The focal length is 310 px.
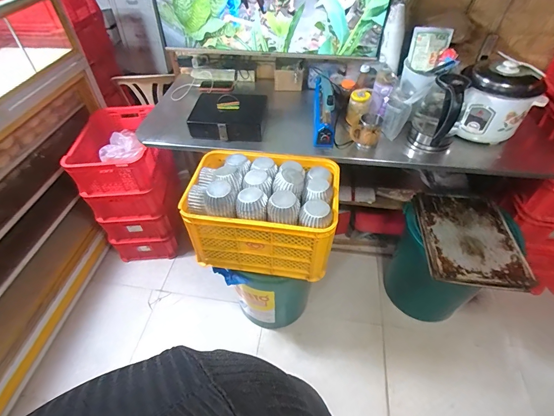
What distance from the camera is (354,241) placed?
185.1 centimetres

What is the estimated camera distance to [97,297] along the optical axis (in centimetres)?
162.7

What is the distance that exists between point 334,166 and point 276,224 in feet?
1.09

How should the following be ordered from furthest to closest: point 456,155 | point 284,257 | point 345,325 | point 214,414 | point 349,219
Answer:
point 349,219, point 345,325, point 456,155, point 284,257, point 214,414

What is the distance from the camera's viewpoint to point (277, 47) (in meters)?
1.28

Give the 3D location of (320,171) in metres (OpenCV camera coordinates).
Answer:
(0.153, -0.132, 1.119)

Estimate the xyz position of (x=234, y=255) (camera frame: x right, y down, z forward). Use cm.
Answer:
(-15.4, 17.1, 111.3)

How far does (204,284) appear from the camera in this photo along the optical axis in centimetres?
162.9

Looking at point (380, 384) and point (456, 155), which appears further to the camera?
point (380, 384)

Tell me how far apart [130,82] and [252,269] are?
1204 millimetres

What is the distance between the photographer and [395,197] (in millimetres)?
1547

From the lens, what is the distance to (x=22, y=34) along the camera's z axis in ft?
4.59

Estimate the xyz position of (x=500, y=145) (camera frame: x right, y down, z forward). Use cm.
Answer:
(79.9, -22.3, 114.8)

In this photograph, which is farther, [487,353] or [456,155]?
[487,353]

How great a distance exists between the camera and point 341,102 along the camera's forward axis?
1301 mm

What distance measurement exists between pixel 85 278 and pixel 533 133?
2224 millimetres

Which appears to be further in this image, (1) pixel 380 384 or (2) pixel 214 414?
(1) pixel 380 384

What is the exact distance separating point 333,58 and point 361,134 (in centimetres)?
37.9

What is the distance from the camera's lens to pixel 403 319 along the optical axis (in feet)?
5.14

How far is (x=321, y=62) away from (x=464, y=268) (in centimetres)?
98.8

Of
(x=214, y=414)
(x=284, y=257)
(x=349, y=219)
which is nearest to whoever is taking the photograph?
(x=214, y=414)

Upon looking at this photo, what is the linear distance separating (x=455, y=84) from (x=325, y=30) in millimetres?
524

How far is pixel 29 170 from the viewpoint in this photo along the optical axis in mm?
1577
